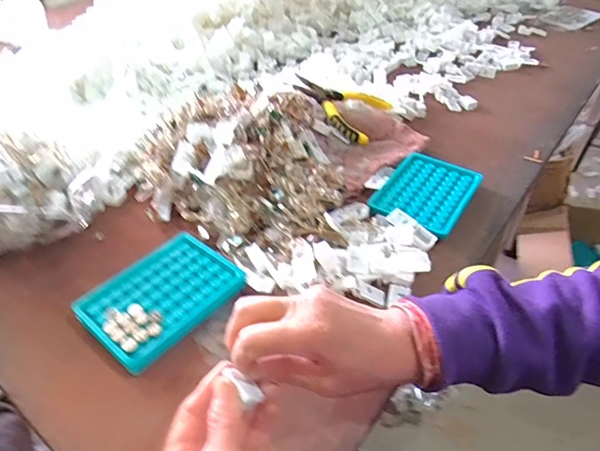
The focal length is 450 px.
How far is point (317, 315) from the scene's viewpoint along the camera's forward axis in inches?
11.06

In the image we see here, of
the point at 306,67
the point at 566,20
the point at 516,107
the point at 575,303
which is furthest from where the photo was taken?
the point at 566,20

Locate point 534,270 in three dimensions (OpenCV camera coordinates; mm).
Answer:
(673, 130, 1292)

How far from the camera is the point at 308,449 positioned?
13.03 inches

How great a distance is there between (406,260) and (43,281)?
368 mm

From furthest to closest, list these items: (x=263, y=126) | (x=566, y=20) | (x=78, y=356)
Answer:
(x=566, y=20), (x=263, y=126), (x=78, y=356)

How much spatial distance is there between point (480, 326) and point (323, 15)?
0.832m

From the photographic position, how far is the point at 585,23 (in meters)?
1.012

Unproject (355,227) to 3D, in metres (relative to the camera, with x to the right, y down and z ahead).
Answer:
(0.060, 0.002, 0.488)

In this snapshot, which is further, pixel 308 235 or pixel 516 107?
pixel 516 107

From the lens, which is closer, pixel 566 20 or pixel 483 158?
pixel 483 158

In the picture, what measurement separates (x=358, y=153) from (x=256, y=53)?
0.362 meters

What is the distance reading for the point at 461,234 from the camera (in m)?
0.497

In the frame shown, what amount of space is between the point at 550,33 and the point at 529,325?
903mm

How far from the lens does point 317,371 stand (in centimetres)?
28.9

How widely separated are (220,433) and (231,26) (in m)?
0.782

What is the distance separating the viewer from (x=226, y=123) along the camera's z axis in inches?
22.13

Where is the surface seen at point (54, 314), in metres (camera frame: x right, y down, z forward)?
(-0.232, 0.084, 0.425)

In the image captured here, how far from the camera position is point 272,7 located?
0.918 metres

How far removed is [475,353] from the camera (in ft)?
0.993

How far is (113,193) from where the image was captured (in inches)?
22.18

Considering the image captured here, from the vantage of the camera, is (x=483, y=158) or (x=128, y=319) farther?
(x=483, y=158)

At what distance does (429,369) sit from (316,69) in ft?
2.166
